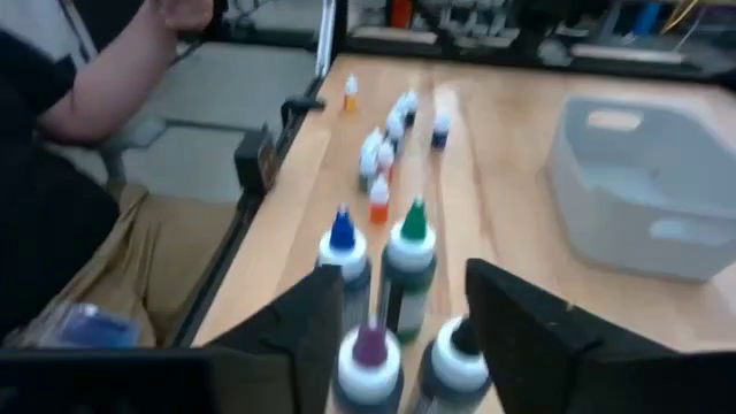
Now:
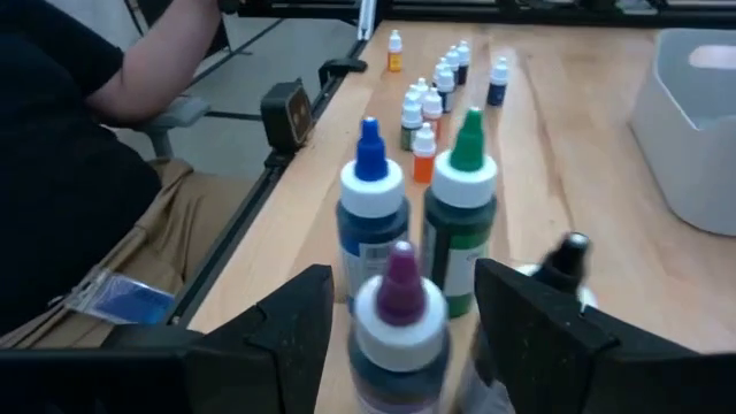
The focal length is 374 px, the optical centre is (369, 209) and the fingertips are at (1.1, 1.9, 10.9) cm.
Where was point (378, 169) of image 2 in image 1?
[348, 243]
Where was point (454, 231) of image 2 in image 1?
[405, 286]
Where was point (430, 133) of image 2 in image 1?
[384, 186]
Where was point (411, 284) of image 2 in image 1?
[377, 346]
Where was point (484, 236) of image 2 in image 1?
[427, 287]
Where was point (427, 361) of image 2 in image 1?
[385, 397]
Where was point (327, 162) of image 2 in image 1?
[294, 204]
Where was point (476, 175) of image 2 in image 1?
[420, 247]
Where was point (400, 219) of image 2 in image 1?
[364, 278]
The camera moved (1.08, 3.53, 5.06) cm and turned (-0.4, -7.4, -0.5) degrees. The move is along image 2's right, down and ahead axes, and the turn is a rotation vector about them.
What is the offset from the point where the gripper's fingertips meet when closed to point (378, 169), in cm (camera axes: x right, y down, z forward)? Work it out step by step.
In image 1: (348, 243)
Lens distortion: small
Without the rotation = (348, 243) rotated by (0.4, 7.4, 0.5) degrees = (396, 240)
Shift in y = 240 - 169 = 71 px
Pixels from centre = 240 - 209 = 31 px
Depth = (focal length * move down - pixels from centre * move ahead) / shift = (374 * 3.53 - 31 * 5.06) / 71 = (1320.22 - 156.86) / 71 = 1163.36 / 71 = 16.4 cm
Right of the camera = (x - centre x) * depth / focal length = (378 - 369) * 16.4 / 374 = 0.4 cm
Down from the camera = (y - centre y) * depth / focal length = (169 - 209) * 16.4 / 374 = -1.8 cm
Offset = (right, down, depth) - fingertips = (0.4, -1.8, 16.4) - (1.1, 1.9, 10.9) = (-0.7, -3.7, 5.5) cm
Would the fingertips close on that exact spot? no
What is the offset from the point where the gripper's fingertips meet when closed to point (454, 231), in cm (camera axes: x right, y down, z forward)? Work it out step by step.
In image 1: (405, 286)
Lens distortion: small
Without the rotation = (405, 286) rotated by (0.4, 7.4, 0.5) degrees = (454, 285)
Shift in y = 285 - 231 = 54 px
Pixels from centre = 285 - 209 = 76 px
Depth = (focal length * move down - pixels from centre * move ahead) / shift = (374 * 3.53 - 76 * 5.06) / 54 = (1320.22 - 384.56) / 54 = 935.66 / 54 = 17.3 cm
Right of the camera = (x - centre x) * depth / focal length = (454 - 369) * 17.3 / 374 = 3.9 cm
Down from the camera = (y - centre y) * depth / focal length = (231 - 209) * 17.3 / 374 = 1.0 cm
Offset = (right, down, depth) - fingertips = (3.9, 1.0, 17.3) - (1.1, 1.9, 10.9) = (2.8, -0.9, 6.4) cm
Would the fingertips close on that exact spot? no
